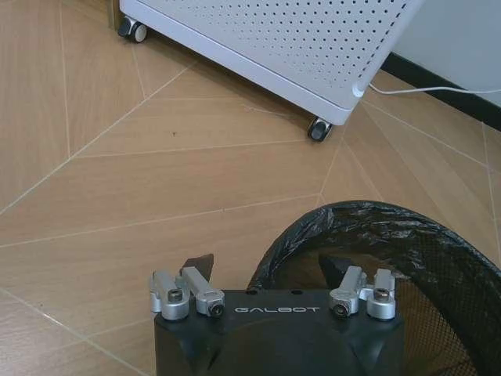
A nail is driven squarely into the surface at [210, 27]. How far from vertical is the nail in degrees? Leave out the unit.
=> 89
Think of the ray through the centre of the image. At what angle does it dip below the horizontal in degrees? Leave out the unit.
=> 51
